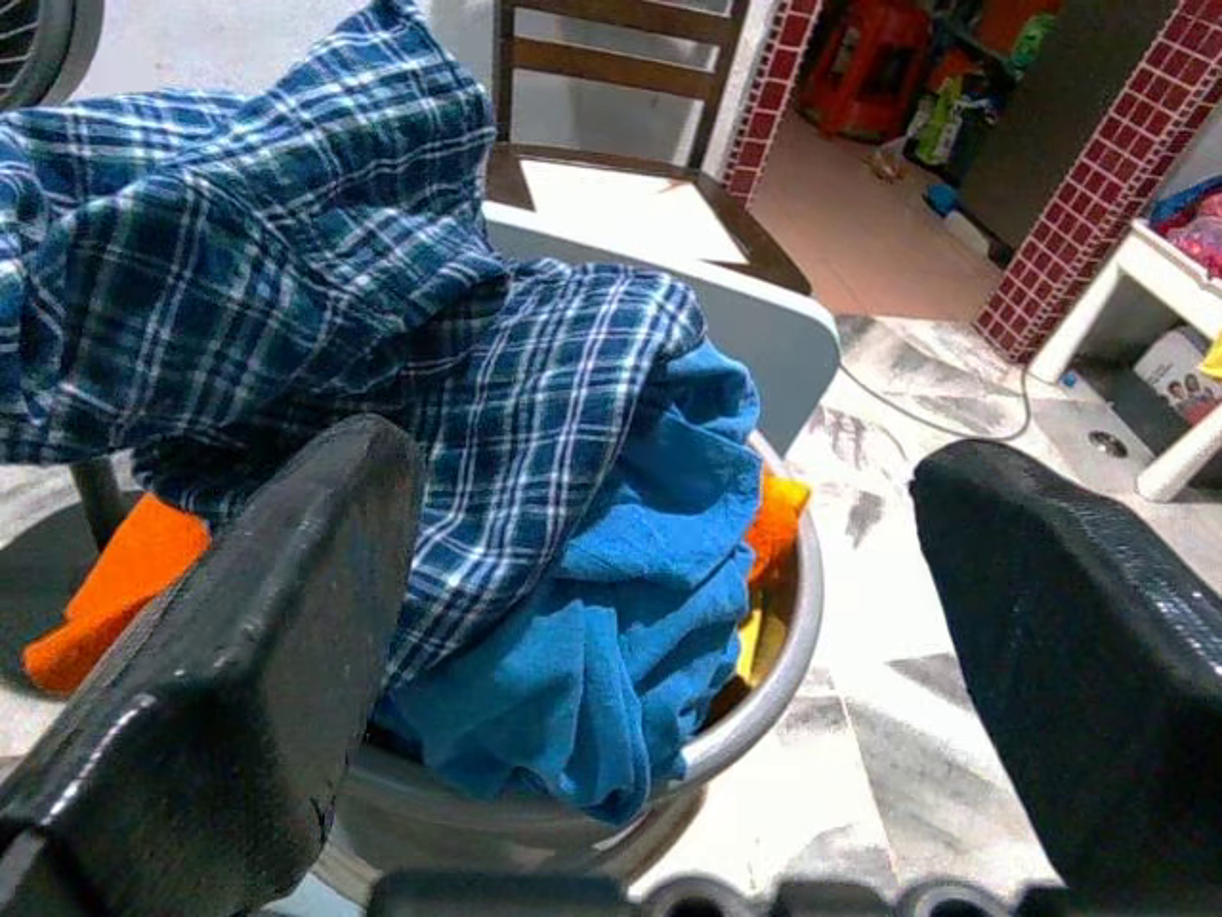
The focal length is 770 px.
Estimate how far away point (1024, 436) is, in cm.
164.2
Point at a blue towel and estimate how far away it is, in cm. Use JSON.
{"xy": [579, 702], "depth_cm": 25.6}
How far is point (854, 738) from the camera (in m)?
1.028
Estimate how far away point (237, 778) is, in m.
0.062
